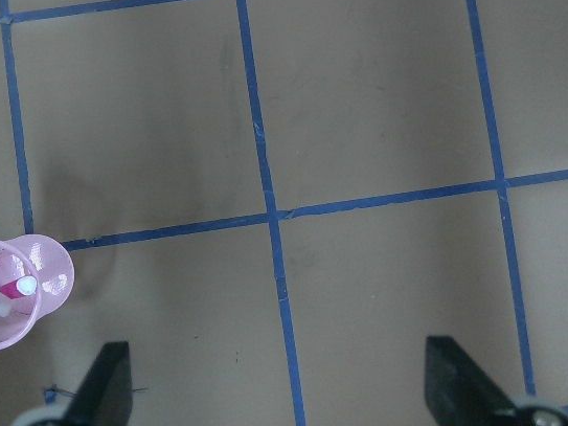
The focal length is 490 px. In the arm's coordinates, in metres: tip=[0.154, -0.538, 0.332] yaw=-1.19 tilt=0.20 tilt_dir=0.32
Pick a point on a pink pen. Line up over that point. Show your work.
Pink pen: at (21, 287)
Going straight down, the gripper lands at: (248, 262)
Offset right in the image ~ -0.180 m
Offset up in the image ~ -0.006 m
Image right, in the arm's axes = (cos(yaw), sin(yaw)) = (cos(-1.19), sin(-1.19)) = (0.372, -0.928)
Image up, in the arm's axes = (-sin(yaw), cos(yaw)) = (0.928, 0.372)
Move = offset right * image right + offset up * image up = -0.180 * (0.372, -0.928) + (-0.006) * (0.928, 0.372) = (-0.073, 0.165) m
Target = tip + move = (0.154, -0.538) + (-0.073, 0.165) = (0.081, -0.373) m
Distance to move = sqrt((-0.073)**2 + 0.165**2) = 0.180 m
Already lined up (within 0.02 m)? 0.180 >= 0.02, so no
